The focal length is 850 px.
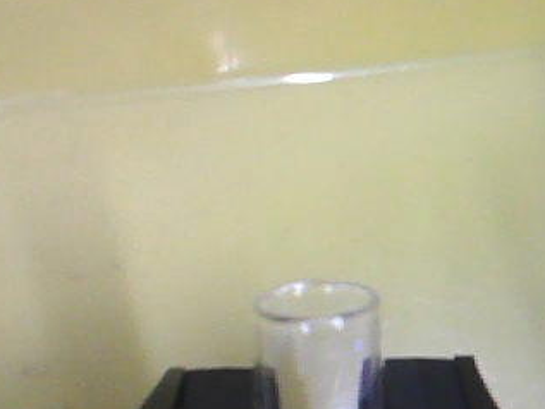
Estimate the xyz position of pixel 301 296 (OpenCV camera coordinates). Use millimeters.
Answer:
(7, 21, 188)

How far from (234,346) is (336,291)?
0.026 metres

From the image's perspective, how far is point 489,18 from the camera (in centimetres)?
20.1

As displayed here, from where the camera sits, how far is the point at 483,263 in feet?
0.651

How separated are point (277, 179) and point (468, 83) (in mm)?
55

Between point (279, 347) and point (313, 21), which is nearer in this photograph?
point (279, 347)

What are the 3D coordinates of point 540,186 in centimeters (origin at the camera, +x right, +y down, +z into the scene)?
(6.6, -0.4, 20.7)

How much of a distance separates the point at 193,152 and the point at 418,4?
0.061 meters

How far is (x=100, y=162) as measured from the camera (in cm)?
18.6

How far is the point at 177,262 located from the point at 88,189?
0.080 feet

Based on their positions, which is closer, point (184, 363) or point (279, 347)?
point (279, 347)

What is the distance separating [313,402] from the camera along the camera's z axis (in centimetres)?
10.9

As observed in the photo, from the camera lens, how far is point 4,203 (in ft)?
0.594

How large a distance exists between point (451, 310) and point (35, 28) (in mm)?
108

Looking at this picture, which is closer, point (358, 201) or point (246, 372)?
point (246, 372)

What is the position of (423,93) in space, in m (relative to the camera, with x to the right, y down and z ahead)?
(0.037, -0.027, 0.205)

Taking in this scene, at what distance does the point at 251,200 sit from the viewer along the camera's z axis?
19.1 cm

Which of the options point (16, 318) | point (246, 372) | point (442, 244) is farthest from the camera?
point (442, 244)

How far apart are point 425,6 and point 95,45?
0.240 ft

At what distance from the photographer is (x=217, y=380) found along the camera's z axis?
4.18 inches

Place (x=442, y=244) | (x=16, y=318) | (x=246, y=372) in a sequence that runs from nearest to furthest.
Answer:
(x=246, y=372) → (x=16, y=318) → (x=442, y=244)

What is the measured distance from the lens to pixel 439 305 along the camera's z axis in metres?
0.194

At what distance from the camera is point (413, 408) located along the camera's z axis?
9.5cm
